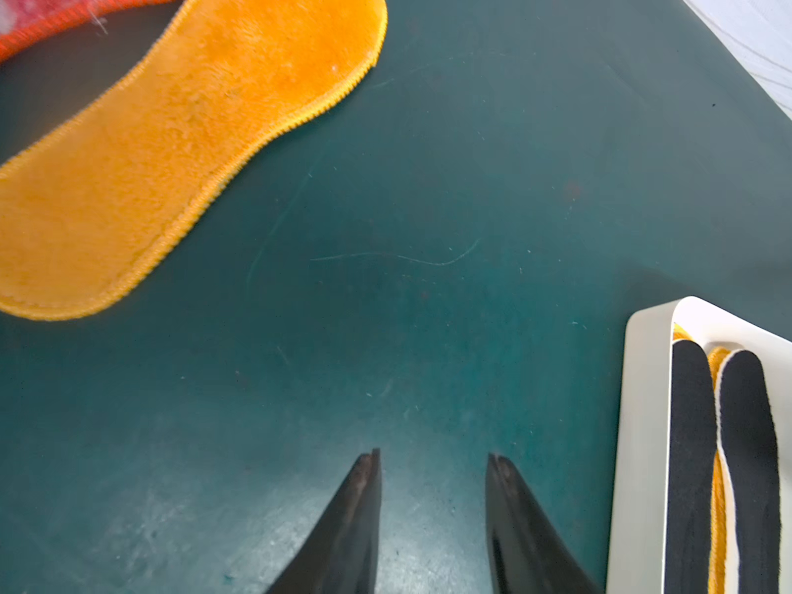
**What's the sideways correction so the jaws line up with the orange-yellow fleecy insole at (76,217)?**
Left: 152 millimeters.

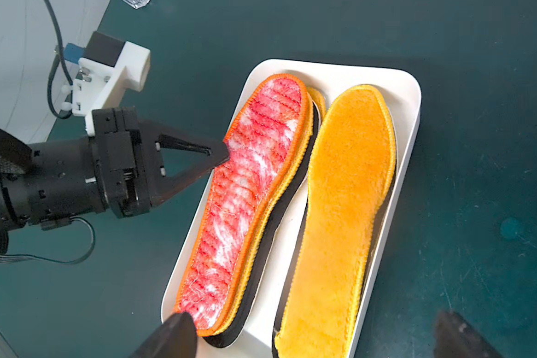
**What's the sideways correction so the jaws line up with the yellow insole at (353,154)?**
Right: 43 millimeters.

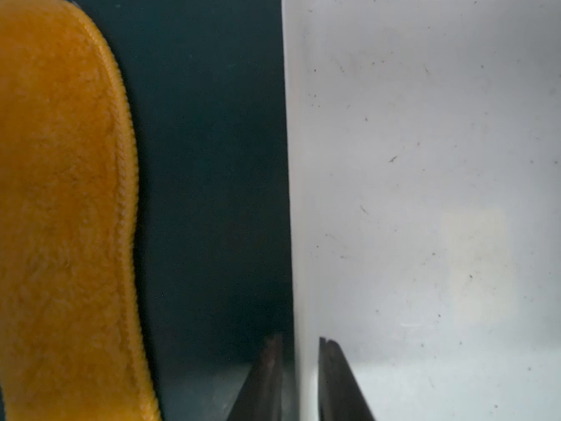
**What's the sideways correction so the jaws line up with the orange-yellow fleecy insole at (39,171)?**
Left: 113 millimeters.

